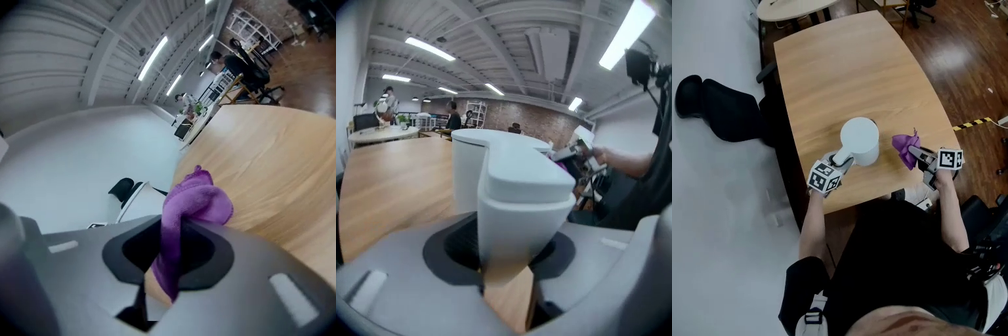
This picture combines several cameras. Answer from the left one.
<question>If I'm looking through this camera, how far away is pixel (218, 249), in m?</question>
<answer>0.054 metres</answer>
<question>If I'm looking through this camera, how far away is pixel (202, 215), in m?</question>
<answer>0.096 metres</answer>
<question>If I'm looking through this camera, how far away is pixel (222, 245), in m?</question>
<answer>0.056 metres</answer>
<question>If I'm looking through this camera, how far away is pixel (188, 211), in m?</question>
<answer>0.089 metres</answer>
